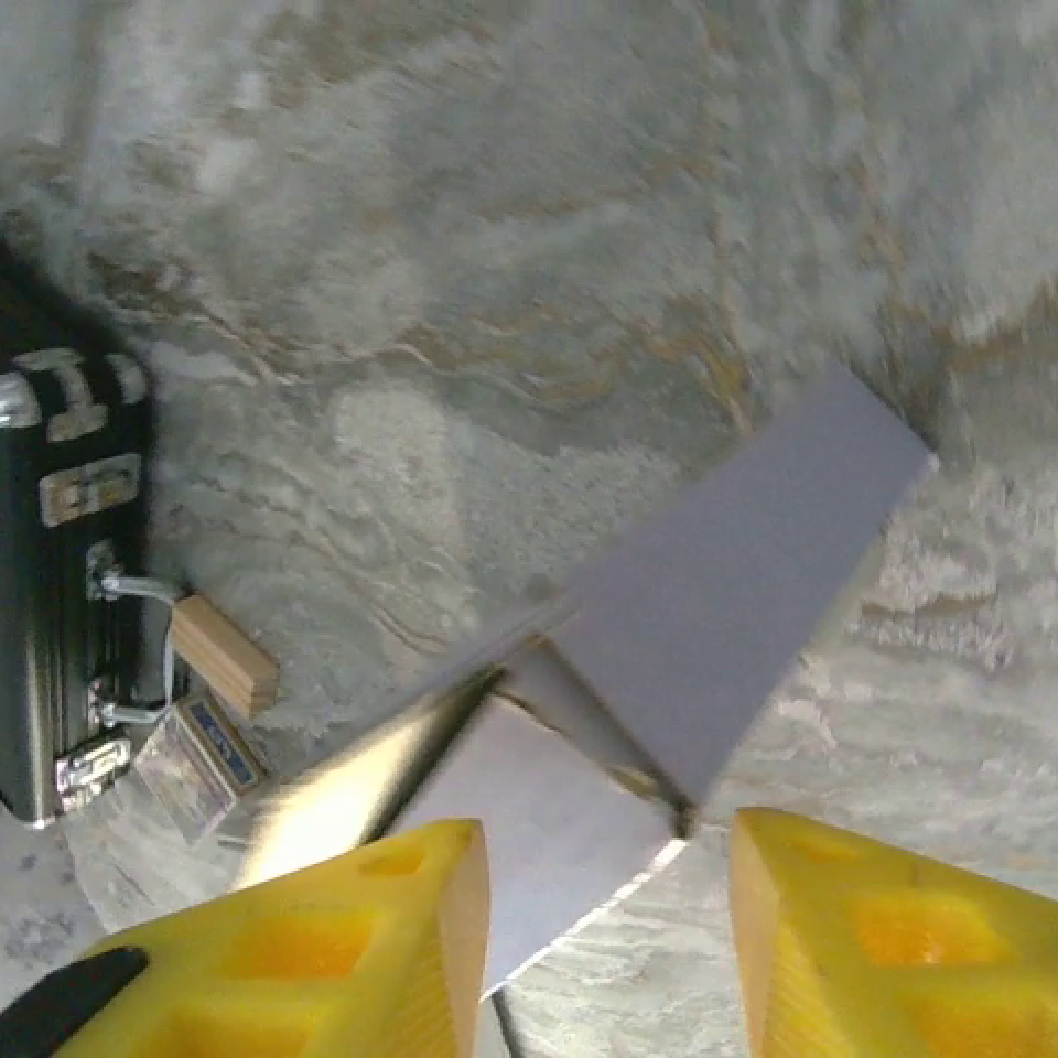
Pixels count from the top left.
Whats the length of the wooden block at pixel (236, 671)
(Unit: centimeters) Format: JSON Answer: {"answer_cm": 6.4}
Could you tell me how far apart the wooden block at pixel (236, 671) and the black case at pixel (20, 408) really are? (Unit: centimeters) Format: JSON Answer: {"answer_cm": 13.9}
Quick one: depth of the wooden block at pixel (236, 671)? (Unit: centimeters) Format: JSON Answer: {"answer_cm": 38.9}
